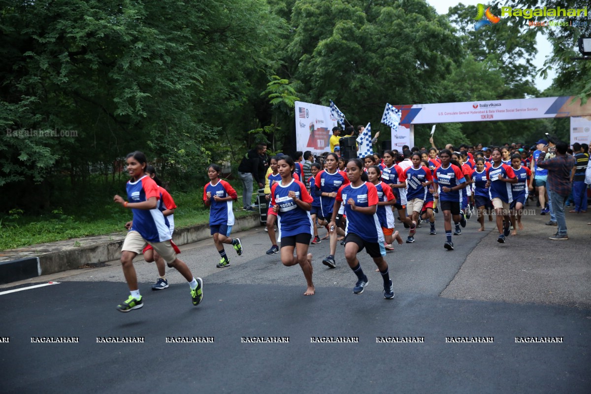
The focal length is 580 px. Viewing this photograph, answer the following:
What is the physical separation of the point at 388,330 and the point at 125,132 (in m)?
12.4

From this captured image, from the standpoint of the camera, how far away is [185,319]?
621 cm

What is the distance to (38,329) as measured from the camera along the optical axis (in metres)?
6.05

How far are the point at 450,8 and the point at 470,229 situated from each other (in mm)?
46334

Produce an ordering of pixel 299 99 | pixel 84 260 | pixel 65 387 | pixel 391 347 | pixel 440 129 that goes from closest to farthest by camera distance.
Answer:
1. pixel 65 387
2. pixel 391 347
3. pixel 84 260
4. pixel 299 99
5. pixel 440 129

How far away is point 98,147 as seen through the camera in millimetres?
16375

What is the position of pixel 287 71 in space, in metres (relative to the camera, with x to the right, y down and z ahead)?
(-0.42, -6.45, 29.94)

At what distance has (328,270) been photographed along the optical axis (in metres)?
9.05

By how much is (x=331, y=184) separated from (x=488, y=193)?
4371mm

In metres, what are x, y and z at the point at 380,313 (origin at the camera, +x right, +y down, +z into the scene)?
(0.92, 1.26, 6.27)

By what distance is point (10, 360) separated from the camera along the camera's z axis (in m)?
5.05

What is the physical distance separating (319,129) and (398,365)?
618 inches

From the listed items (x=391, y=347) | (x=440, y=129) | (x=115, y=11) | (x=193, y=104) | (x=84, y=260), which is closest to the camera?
(x=391, y=347)

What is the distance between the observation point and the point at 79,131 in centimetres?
1445

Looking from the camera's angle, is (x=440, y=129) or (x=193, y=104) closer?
(x=193, y=104)

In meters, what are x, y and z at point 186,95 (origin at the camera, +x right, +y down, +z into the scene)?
(-2.73, -2.56, 14.69)

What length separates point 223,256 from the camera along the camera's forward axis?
32.5 feet

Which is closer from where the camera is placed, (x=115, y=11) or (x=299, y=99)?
(x=115, y=11)

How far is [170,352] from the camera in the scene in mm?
5141

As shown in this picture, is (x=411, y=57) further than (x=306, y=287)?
Yes

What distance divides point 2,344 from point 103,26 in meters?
8.96

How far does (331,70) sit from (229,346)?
22711mm

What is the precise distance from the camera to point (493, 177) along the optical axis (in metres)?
12.3
